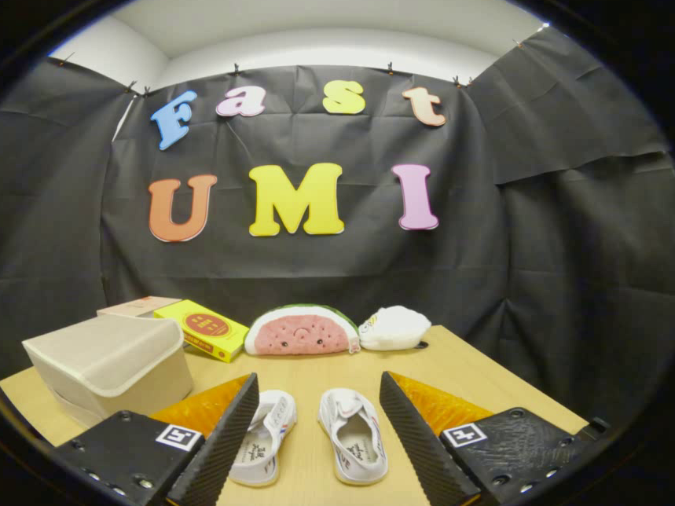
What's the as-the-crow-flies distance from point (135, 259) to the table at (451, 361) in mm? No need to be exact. 1252
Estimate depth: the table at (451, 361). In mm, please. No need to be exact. 528
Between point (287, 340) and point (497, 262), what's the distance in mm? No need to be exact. 887
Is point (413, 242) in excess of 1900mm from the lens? nope
